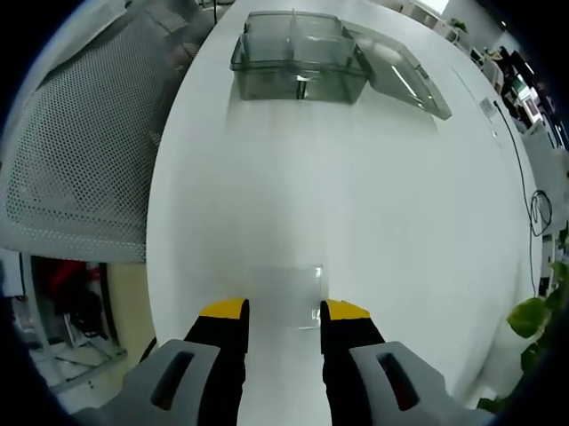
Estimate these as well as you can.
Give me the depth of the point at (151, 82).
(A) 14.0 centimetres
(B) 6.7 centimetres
A
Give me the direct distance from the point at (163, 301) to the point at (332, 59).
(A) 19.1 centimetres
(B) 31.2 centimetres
B
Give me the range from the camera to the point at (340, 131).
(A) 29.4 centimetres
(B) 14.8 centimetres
B
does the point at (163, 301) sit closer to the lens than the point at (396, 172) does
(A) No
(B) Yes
B
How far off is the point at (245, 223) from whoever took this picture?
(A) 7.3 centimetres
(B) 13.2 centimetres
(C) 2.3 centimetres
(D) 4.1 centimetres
B
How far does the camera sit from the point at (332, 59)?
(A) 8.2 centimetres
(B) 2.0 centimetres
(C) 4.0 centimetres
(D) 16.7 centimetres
D
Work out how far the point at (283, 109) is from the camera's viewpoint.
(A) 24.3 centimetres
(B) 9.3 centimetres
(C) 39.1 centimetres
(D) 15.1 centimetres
D
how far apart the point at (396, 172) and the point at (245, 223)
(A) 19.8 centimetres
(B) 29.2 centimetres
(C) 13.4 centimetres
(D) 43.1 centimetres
C
